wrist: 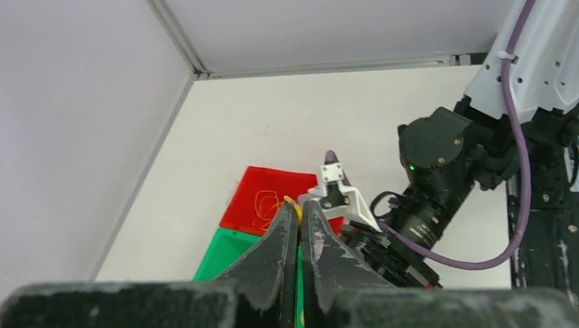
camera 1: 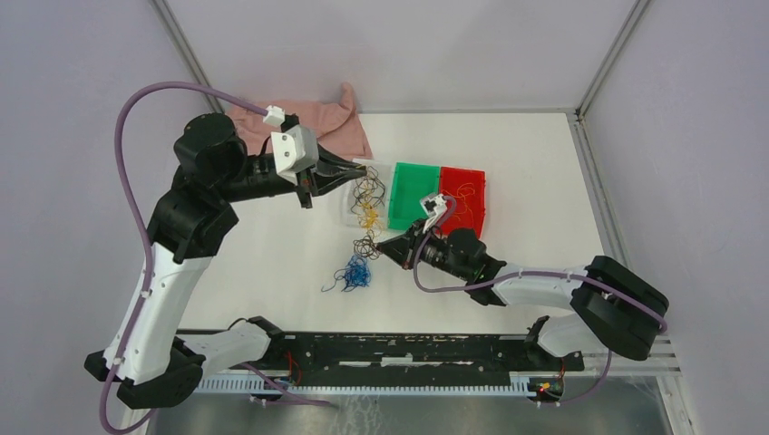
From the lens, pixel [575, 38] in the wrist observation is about 42.8 centimetres away.
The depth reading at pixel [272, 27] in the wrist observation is 92.7 centimetres.
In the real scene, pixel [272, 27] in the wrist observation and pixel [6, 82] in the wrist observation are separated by 53.0 centimetres, point to point.
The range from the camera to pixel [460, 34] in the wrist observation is 83.0 centimetres.
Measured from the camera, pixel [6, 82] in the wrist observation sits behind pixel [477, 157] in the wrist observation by 24.6 centimetres.
